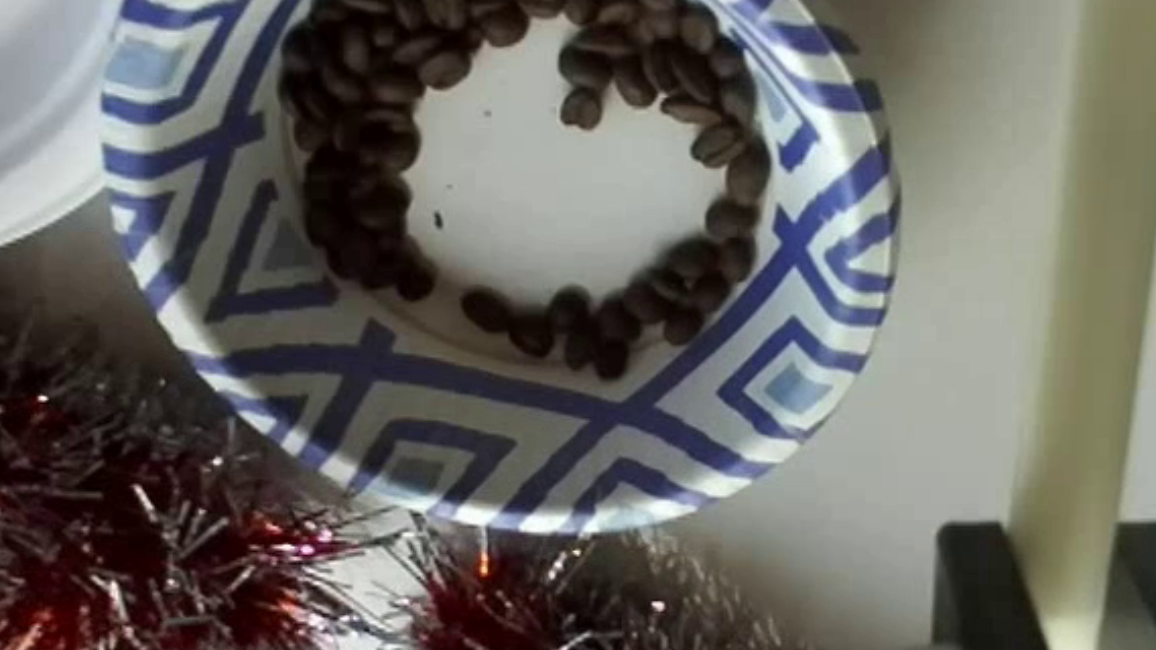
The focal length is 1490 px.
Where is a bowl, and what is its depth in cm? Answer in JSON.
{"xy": [482, 435], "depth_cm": 32.8}
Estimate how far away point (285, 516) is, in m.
0.35
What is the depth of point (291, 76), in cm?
29.0
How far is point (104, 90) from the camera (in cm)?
26.5
